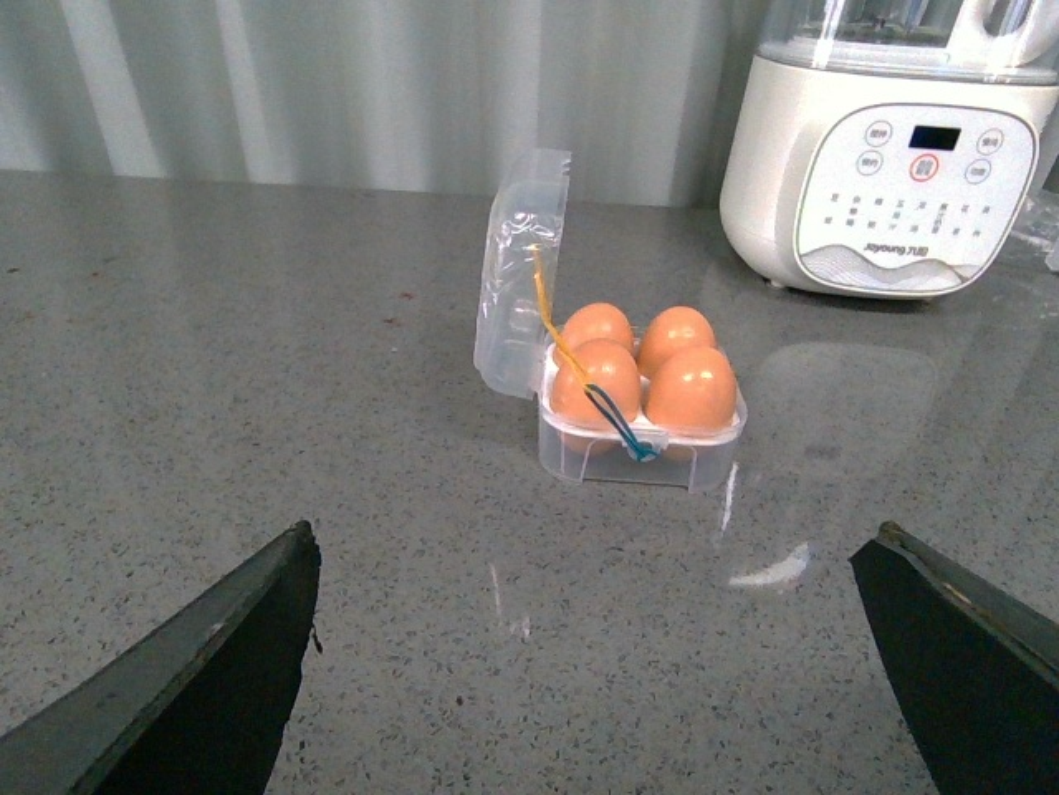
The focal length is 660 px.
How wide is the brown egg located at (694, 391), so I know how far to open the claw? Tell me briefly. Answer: About 4.0 centimetres, judging by the image.
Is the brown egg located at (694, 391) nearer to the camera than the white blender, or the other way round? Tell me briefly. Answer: The nearer one is the brown egg.
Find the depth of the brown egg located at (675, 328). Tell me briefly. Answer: Maybe 34.6 centimetres.
